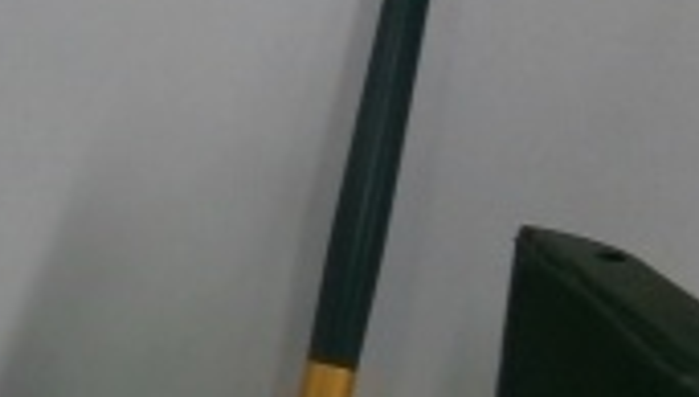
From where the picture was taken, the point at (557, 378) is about 10cm away.
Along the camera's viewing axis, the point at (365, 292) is 13cm out.
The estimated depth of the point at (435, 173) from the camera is 14cm.
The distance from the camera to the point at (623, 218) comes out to 15cm.
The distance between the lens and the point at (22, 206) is 13cm.
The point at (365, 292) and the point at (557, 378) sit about 4cm from each other.
